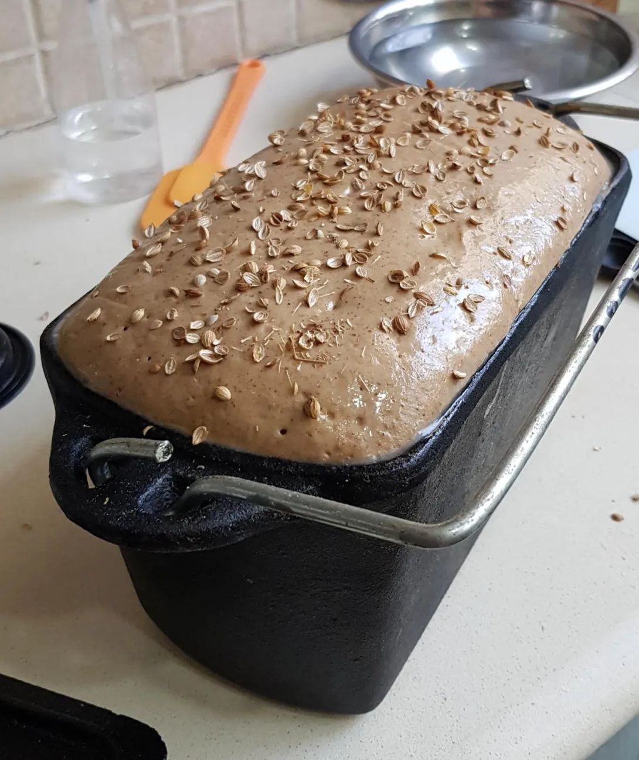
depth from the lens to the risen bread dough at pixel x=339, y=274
17.4 inches
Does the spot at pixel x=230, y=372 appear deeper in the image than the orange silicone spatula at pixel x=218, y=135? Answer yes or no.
No
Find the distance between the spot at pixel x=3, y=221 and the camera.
28.3 inches
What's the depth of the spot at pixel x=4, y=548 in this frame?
20.3 inches
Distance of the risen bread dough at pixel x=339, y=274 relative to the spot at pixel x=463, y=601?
6.2 inches
